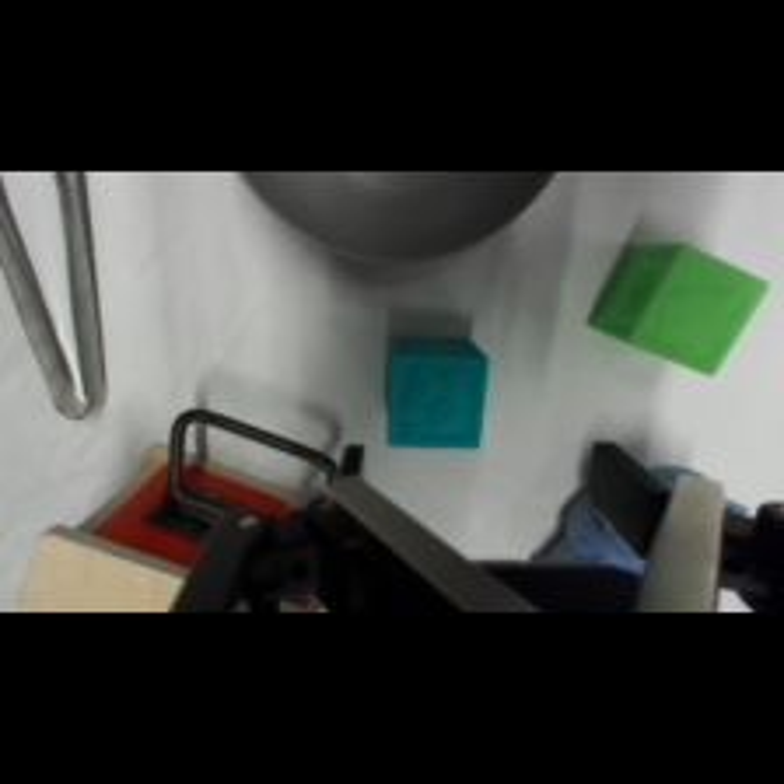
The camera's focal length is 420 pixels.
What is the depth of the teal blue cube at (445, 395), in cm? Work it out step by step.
Actual size ≈ 5.4 cm
Opposite edges: (390, 395), (484, 395)
Apparent size = 484 − 390 = 94 px
Distance from the camera = focal length × actual size / apparent size = 420 × 5.4 / 94 = 24.1 cm
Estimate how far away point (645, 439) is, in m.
0.31
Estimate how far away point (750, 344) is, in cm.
28.8
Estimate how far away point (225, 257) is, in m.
0.27
